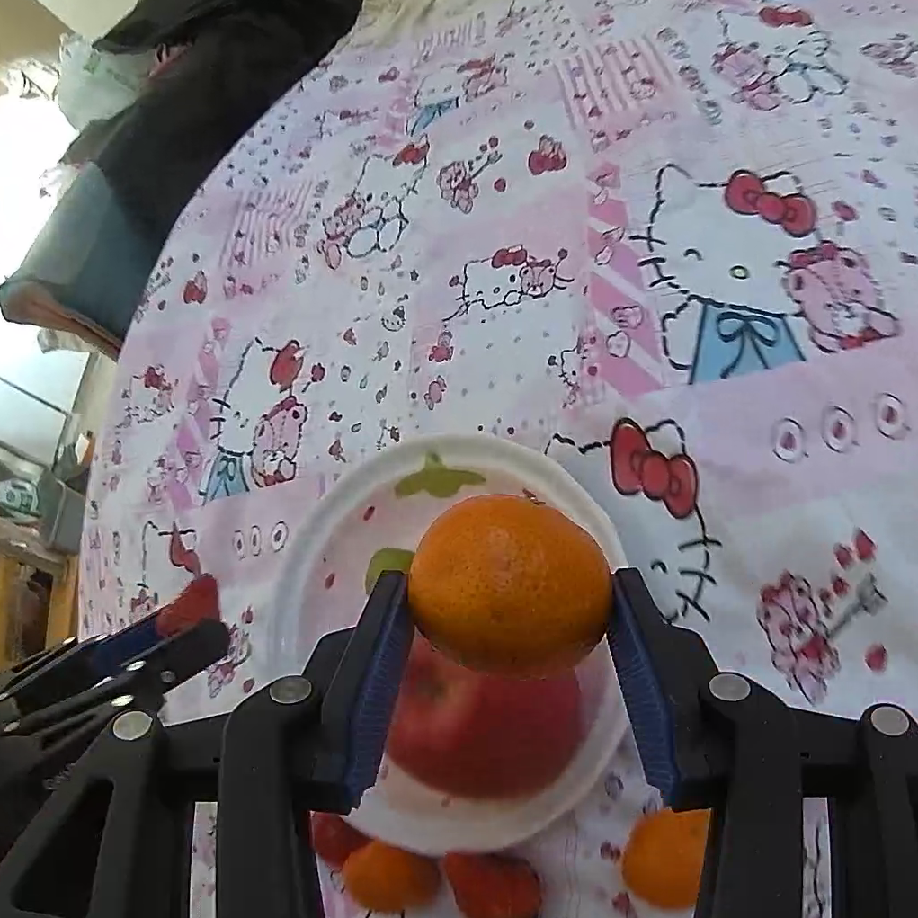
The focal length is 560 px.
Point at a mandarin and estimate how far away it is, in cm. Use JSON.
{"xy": [510, 584], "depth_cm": 10.2}
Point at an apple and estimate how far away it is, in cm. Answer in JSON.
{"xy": [487, 733], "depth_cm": 17.0}
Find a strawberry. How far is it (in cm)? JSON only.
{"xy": [496, 886], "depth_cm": 16.8}
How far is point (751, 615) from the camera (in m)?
0.20
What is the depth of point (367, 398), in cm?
32.3
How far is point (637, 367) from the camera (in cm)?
24.0
